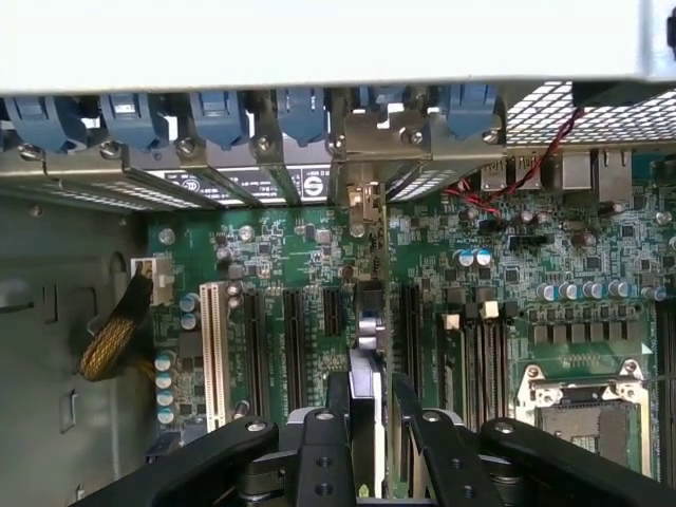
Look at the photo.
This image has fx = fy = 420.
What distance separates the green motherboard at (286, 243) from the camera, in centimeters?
21.9 centimeters.
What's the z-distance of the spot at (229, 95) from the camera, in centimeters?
9.6 centimeters.
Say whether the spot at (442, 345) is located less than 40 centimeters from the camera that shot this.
Yep.
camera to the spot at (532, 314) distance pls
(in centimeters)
22.5 centimeters.
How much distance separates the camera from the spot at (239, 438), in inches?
3.8 inches.
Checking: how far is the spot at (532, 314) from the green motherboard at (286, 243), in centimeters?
13.8 centimeters.
